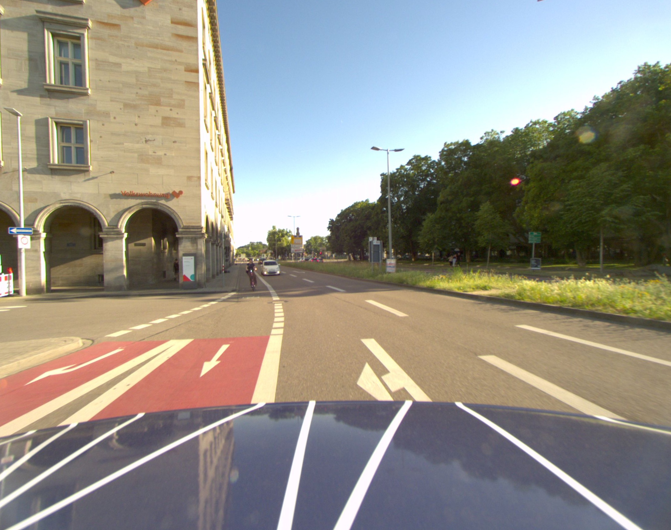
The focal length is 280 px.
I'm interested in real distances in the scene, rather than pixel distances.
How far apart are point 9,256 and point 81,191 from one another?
7.03 meters

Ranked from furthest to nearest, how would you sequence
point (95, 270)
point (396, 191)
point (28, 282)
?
point (396, 191) > point (95, 270) > point (28, 282)

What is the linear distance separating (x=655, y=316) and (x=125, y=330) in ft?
37.9

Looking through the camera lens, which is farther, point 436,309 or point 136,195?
point 136,195

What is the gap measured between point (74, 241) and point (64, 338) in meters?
14.0

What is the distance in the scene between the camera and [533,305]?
799 cm

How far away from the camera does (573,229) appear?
2700 centimetres

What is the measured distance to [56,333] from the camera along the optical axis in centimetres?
658

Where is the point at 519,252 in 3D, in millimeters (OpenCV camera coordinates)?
(48002, -3253, 79593)

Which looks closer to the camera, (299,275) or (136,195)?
(136,195)

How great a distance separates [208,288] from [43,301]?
7.12m

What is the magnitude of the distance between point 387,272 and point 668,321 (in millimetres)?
13456

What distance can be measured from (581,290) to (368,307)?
6203mm

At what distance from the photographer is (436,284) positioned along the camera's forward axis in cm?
1302

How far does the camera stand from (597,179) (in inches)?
859

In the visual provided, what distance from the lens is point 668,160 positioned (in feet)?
68.5

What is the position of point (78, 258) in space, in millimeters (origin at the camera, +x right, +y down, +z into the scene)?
(-15581, -406, 15974)

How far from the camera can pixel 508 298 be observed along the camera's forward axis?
9.52 meters

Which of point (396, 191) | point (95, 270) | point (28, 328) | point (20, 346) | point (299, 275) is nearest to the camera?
point (20, 346)

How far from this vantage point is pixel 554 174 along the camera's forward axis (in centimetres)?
3150

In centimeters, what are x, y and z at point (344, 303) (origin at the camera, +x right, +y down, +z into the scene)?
(27, 139, 1044)

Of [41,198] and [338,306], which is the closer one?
[338,306]

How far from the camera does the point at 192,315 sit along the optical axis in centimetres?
883
